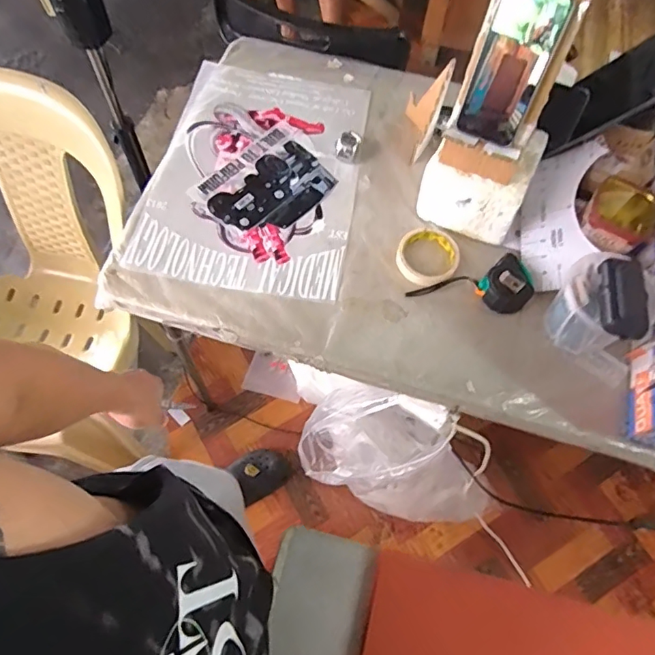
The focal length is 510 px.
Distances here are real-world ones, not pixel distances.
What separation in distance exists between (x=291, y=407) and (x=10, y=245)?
1.13 m

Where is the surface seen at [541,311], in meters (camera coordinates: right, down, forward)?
(0.314, -0.024, 0.749)

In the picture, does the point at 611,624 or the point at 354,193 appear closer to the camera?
the point at 611,624

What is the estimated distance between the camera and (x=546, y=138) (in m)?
0.74

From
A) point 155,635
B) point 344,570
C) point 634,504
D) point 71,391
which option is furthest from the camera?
point 634,504

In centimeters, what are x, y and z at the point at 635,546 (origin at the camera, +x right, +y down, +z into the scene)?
(82.4, 58.6, 135.5)

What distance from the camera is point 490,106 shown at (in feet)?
2.12

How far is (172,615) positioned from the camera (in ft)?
0.81

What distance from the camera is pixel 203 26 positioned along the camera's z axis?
7.529 feet

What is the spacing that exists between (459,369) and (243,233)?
39.0 centimetres

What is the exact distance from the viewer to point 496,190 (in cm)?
71.7

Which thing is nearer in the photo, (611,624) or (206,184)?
(611,624)

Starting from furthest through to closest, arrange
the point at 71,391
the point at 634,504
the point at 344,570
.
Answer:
the point at 634,504 → the point at 344,570 → the point at 71,391

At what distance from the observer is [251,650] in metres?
0.34

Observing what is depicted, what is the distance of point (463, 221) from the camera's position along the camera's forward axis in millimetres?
787

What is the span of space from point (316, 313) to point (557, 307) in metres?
0.35

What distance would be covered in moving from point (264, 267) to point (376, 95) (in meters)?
0.42

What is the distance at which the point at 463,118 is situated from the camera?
2.191ft

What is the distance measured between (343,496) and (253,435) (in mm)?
308

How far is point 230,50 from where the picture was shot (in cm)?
99.3

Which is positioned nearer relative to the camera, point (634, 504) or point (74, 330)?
point (74, 330)

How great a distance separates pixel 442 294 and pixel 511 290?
97 millimetres

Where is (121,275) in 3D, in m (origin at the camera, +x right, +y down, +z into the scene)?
(-0.307, -0.078, 0.749)
